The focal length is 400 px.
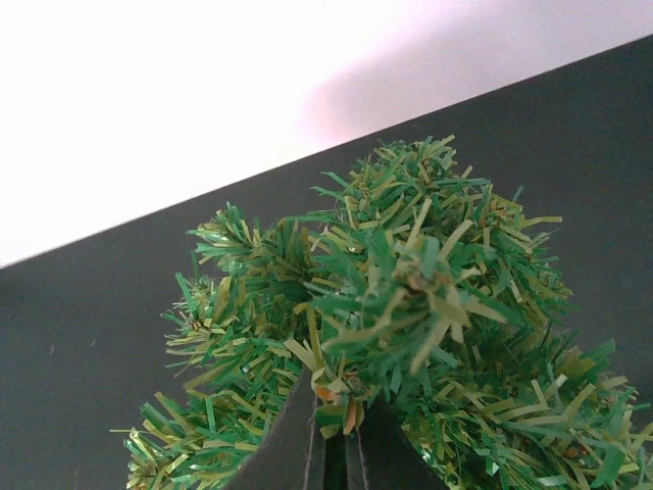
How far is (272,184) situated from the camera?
0.572 meters

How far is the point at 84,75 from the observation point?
1.257 ft

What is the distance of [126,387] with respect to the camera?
21.77 inches

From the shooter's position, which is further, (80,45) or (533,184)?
(533,184)

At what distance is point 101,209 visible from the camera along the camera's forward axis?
2.004 feet

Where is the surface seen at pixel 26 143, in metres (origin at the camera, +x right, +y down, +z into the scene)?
(-0.341, -0.118, 0.454)

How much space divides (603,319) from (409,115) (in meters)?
0.319

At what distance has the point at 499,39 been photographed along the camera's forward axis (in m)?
0.426

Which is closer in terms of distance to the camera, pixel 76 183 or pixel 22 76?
pixel 22 76

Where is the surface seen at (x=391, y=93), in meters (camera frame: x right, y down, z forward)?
(0.082, -0.183, 0.477)

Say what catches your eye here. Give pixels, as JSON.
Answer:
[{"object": "tree", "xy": [408, 297]}]

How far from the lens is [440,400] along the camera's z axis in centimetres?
10.7

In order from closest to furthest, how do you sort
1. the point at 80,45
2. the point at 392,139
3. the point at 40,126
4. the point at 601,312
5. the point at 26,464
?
the point at 80,45 < the point at 601,312 < the point at 40,126 < the point at 392,139 < the point at 26,464

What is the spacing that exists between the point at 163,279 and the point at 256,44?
1.188 ft

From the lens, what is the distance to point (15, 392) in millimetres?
628

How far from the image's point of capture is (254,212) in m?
0.568

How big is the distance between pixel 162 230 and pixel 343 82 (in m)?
0.360

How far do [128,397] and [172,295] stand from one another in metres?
0.150
